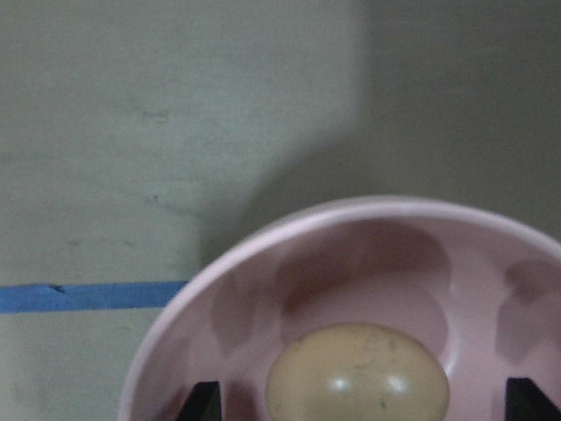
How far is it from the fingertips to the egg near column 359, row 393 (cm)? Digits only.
3.8
